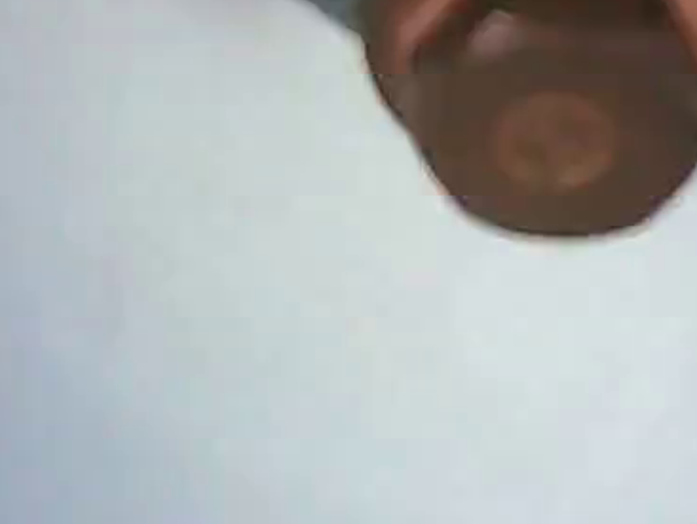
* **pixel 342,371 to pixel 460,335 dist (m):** 0.028
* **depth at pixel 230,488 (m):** 0.209
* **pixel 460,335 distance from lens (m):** 0.188
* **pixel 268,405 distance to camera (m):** 0.198
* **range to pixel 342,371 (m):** 0.193
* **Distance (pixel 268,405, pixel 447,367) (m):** 0.042
